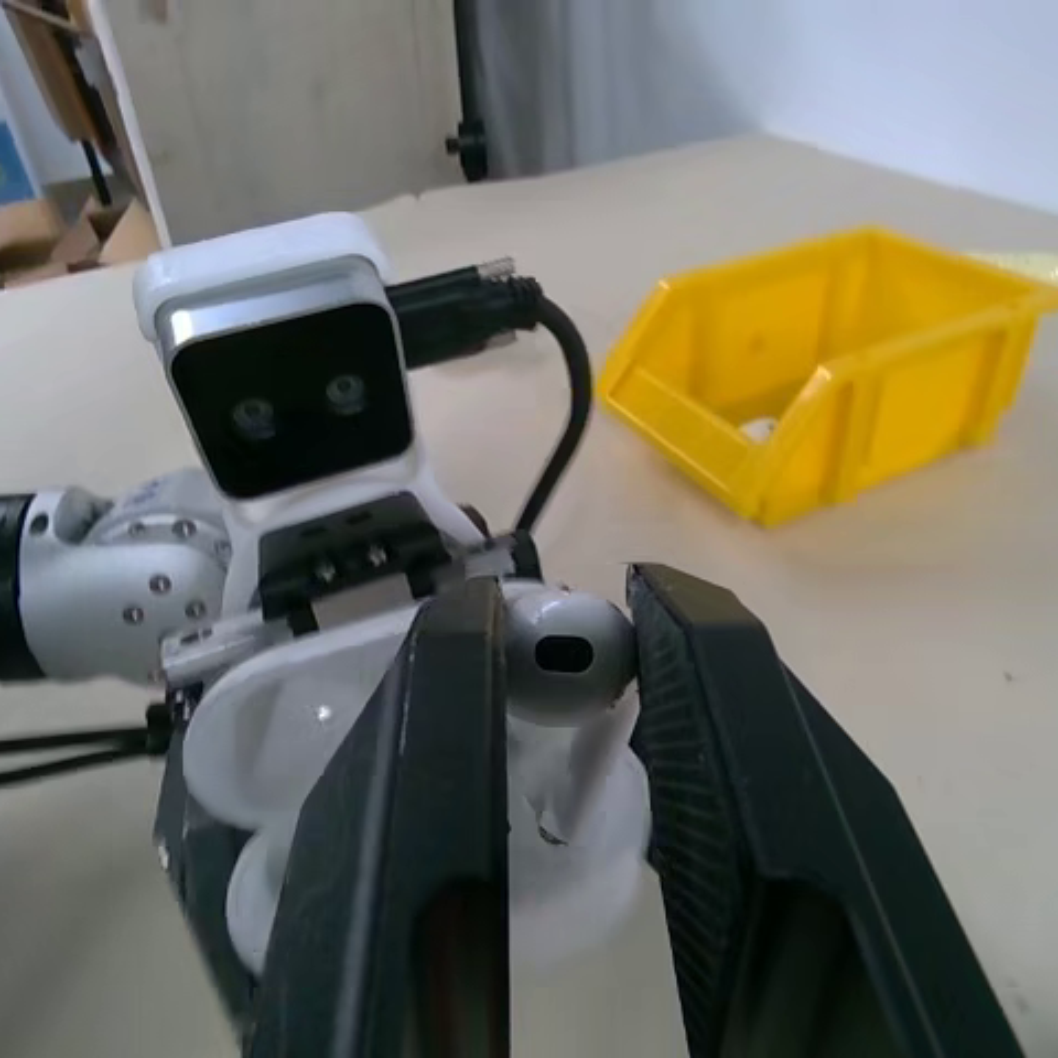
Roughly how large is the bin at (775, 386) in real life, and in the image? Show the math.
Real span ≈ 17.8 cm
Edge pixels: (632, 424), (1037, 319)
Apparent span = √((1037 - 632)² + (424 - 319)²) = 418 px
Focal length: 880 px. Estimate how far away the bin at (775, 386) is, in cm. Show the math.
Distance from the camera = focal length · real span / apparent span = 880 · 17.8 / 418 = 37.5 cm
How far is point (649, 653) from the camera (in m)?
0.087
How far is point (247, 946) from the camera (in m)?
0.117
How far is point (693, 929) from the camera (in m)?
0.069
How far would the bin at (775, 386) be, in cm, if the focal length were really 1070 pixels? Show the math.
Distance from the camera = focal length · real span / apparent span = 1070 · 17.8 / 418 = 45.6 cm
